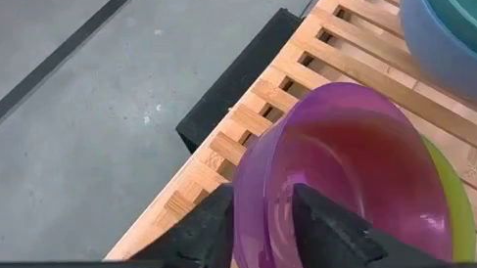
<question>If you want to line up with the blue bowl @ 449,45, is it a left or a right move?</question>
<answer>right</answer>
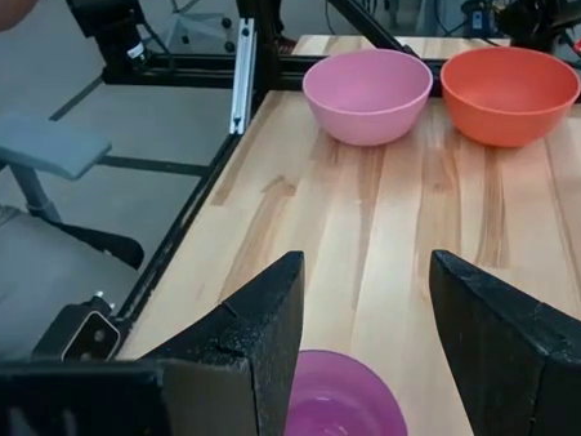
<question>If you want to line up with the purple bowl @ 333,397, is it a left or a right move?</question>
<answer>left</answer>
